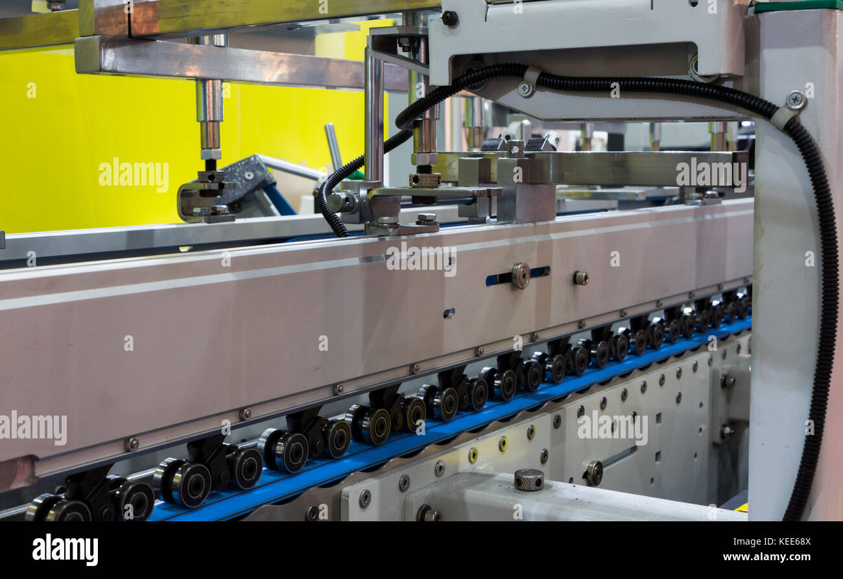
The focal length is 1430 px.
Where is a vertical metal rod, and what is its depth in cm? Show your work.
Pixel: (374, 118)
Edges: (368, 49), (374, 180)
Size in pixels = sqrt((374 - 368)^2 + (180 - 49)^2) = 131 px
Actual size: about 14.3 cm
Distance = focal length * actual size / size in pixels = 1430 * 14.3 / 131 = 156.1 cm
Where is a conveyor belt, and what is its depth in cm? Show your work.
Pixel: (432, 436)
Edges: (154, 520), (748, 322)
Size in pixels = sqrt((748 - 154)^2 + (520 - 322)^2) = 626 px
Actual size: about 67.6 cm
Distance = focal length * actual size / size in pixels = 1430 * 67.6 / 626 = 154.4 cm
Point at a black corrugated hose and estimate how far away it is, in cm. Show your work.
Pixel: (733, 101)
Edges: (509, 63), (834, 325)
Size in pixels = sqrt((834 - 509)^2 + (325 - 63)^2) = 417 px
Actual size: about 36.1 cm
Distance = focal length * actual size / size in pixels = 1430 * 36.1 / 417 = 123.8 cm
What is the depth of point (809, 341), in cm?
124.5
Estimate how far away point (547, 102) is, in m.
1.39
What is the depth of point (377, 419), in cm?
158.7
